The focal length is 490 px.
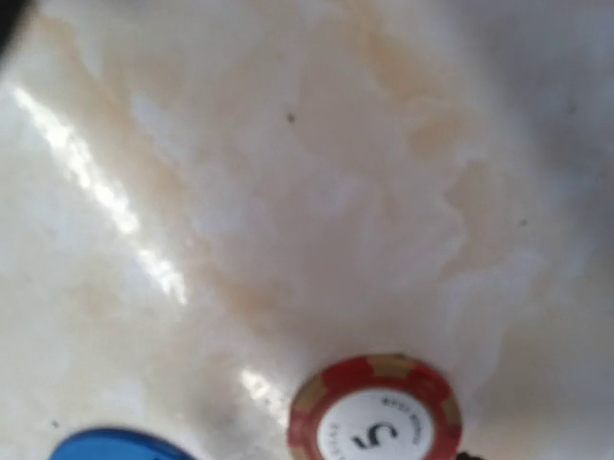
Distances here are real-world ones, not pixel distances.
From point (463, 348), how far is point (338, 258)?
0.03 meters

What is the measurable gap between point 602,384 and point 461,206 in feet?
0.19

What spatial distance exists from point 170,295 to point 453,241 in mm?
59

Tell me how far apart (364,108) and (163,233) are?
0.152 feet

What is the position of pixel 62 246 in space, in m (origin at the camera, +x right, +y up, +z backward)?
(-0.051, -0.003, -0.098)

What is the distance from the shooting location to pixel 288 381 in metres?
0.10

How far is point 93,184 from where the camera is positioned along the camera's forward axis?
9.5 centimetres

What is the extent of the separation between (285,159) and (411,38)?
3.3cm

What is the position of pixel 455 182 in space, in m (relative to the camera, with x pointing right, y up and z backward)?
(0.030, 0.009, -0.092)

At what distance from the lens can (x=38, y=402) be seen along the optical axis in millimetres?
109

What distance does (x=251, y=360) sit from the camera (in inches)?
4.07

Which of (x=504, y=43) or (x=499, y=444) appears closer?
(x=504, y=43)

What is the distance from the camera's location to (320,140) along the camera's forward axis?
91mm

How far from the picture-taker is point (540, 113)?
0.09 metres

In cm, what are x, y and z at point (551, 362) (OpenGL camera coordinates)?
(5.6, -3.0, -10.2)

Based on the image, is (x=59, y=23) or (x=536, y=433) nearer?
(x=59, y=23)

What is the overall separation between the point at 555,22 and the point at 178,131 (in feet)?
0.25

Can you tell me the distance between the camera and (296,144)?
0.300 feet

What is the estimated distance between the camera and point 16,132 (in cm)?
9.2

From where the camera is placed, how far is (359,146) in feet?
0.30
